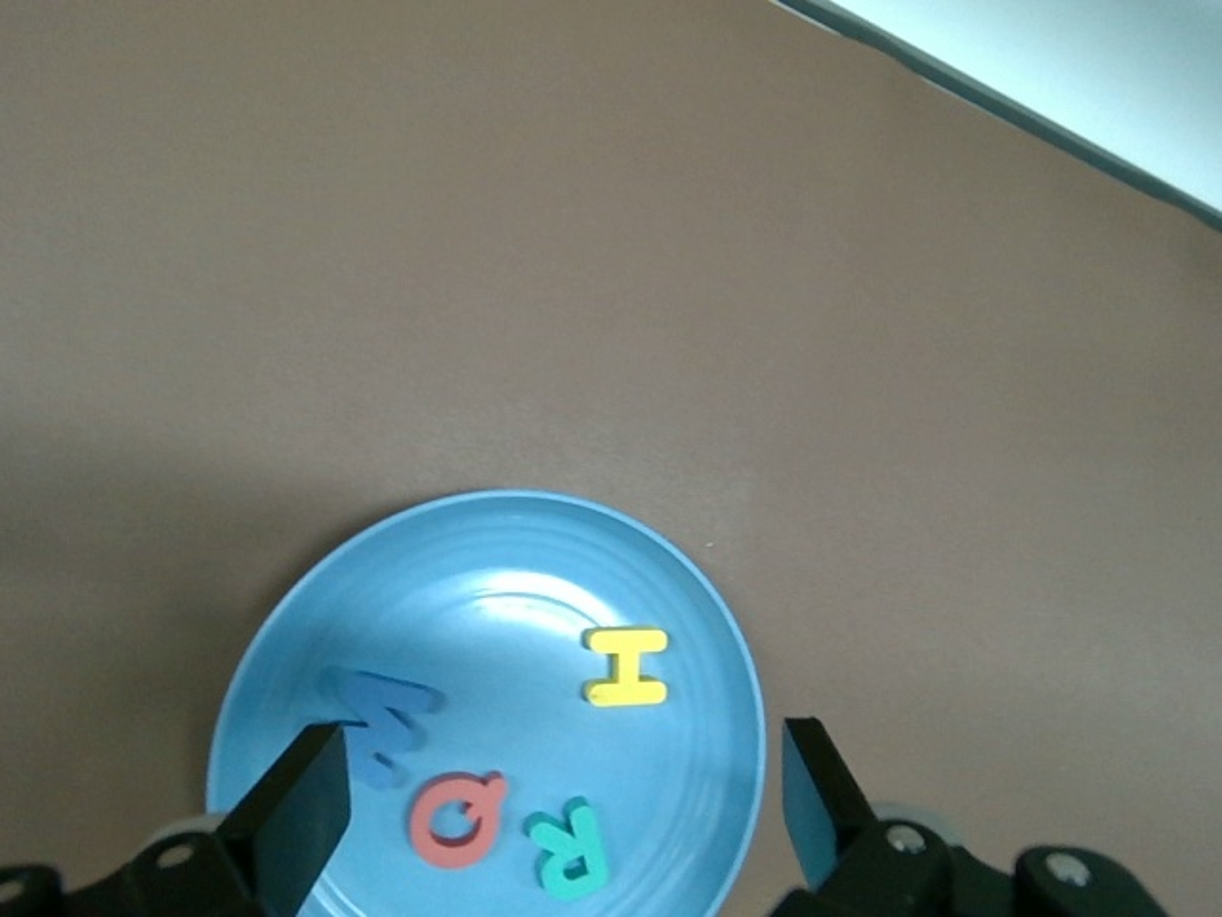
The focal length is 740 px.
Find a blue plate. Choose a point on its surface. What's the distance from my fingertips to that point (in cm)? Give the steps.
Where the fingertips would meet: pixel (566, 730), depth ≈ 16.4 cm
Blue plate: pixel (440, 635), depth ≈ 27.7 cm
Forward = object depth - fingertip depth = 27.7 - 16.4 = 11.3 cm
Right of the fingertips ≈ -5.5 cm
Down from the fingertips ≈ 0.6 cm
Total distance = √(forward² + right² + down²) = √(11.3² + (-5.5)² + 0.6²) = 12.6 cm
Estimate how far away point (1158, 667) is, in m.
0.371
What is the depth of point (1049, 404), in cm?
36.5
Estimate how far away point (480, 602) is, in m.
0.281
